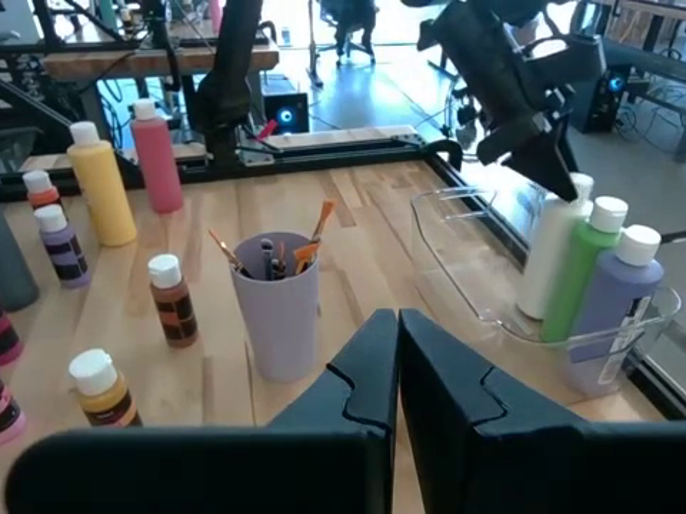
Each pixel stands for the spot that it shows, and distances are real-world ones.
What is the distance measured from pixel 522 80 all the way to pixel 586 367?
0.880ft

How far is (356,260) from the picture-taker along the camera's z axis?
0.611 m

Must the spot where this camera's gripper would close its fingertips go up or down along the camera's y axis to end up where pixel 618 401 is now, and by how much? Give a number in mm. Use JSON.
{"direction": "down", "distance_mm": 118}

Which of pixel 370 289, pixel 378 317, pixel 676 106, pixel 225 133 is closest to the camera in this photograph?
pixel 378 317

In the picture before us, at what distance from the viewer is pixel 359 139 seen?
36.58 inches

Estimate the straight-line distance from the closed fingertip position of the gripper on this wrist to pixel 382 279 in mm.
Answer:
469

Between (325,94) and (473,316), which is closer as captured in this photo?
(473,316)

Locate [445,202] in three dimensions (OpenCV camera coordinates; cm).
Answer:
(16.5, -8.9, 73.9)

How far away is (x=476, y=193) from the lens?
707 mm

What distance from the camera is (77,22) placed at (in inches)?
67.50

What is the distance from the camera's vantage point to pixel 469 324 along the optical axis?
0.511 m

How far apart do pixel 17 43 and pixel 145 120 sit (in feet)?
4.535

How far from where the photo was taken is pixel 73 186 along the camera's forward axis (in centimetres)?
77.8

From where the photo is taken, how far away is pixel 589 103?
303.9 centimetres

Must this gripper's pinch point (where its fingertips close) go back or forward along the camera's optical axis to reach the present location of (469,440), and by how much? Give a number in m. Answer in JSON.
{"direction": "back", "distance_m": 0.050}

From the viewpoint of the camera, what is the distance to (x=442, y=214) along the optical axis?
0.705 m

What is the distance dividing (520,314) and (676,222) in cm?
225.8

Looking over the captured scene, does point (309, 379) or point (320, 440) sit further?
point (309, 379)

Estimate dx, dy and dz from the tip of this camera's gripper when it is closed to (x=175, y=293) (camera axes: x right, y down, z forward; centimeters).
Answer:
(-17.5, 1.7, 34.2)

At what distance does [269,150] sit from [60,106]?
3.927 ft

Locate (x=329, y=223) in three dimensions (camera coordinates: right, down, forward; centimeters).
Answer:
(-1.9, -5.0, 68.5)

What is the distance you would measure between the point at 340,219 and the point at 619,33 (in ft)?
11.602

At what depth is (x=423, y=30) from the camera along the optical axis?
1.443 ft

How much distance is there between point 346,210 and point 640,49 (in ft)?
10.367

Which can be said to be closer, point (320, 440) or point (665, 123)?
point (320, 440)

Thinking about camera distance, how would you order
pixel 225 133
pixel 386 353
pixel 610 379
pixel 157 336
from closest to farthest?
pixel 386 353 → pixel 610 379 → pixel 157 336 → pixel 225 133

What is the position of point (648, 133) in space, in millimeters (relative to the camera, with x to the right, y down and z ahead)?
(2099, -850, 3072)
